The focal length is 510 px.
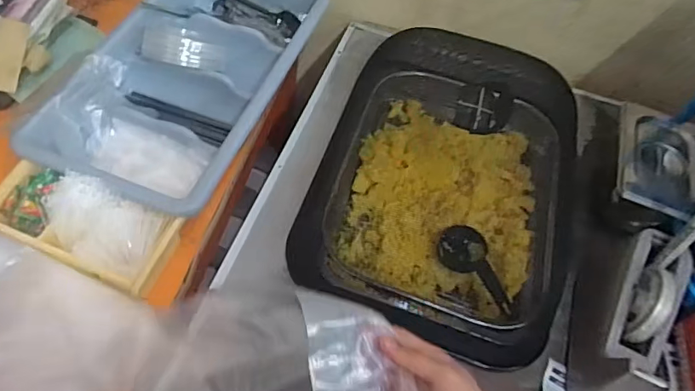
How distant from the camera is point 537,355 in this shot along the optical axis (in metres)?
0.642

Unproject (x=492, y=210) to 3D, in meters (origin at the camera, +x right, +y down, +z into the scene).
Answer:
(0.182, 0.018, 0.683)

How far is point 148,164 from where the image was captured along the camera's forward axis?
0.686 meters

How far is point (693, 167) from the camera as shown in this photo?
0.695m

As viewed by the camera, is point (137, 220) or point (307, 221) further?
point (307, 221)

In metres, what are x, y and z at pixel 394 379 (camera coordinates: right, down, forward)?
(0.036, 0.148, 0.427)

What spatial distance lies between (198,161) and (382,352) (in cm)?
39.3

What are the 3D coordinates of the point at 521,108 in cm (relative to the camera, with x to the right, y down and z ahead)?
(25.4, -13.0, 78.6)

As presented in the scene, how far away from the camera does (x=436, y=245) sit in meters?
0.652

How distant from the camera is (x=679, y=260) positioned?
0.614m

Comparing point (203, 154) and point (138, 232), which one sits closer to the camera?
point (138, 232)

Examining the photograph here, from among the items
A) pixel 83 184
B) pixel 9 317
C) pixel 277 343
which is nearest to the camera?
pixel 277 343

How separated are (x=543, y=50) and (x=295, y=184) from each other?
464 mm

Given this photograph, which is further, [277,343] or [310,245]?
[310,245]

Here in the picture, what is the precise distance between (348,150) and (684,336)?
0.435m

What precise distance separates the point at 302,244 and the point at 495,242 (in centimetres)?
23.5

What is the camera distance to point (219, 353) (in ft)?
1.843

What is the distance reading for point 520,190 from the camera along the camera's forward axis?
0.712 meters

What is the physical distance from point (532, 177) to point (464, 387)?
1.316 ft

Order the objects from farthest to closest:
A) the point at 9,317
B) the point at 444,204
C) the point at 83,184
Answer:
the point at 444,204
the point at 83,184
the point at 9,317

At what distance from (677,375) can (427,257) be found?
29.1cm

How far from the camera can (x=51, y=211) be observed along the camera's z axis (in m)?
0.575

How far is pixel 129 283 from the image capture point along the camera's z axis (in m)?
0.545
